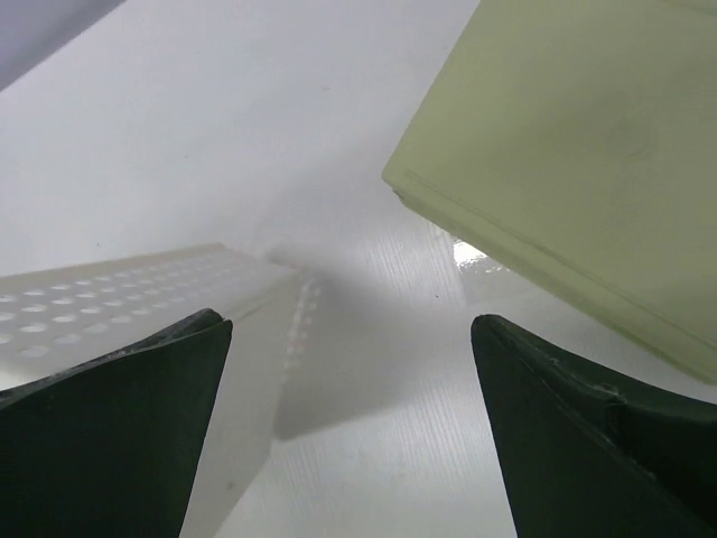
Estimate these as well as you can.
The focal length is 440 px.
Query: Range to pixel x=128, y=365? A rough figure will do.
Result: 92 mm.
Query: Less than 30 mm between the lens and pixel x=39, y=406? Write 1 for yes and 0 for no.
Result: 0
Query: What's the camera's distance to pixel x=141, y=85? A rough figure will do.
Result: 546 mm.
Query: Can you tell if pixel x=394, y=244 is more than 900 mm away from the camera? Write 1 for yes and 0 for no.
Result: 0
Query: Which is nearer to us in this shot, pixel x=73, y=122 or pixel x=436, y=22?
Result: Pixel x=436, y=22.
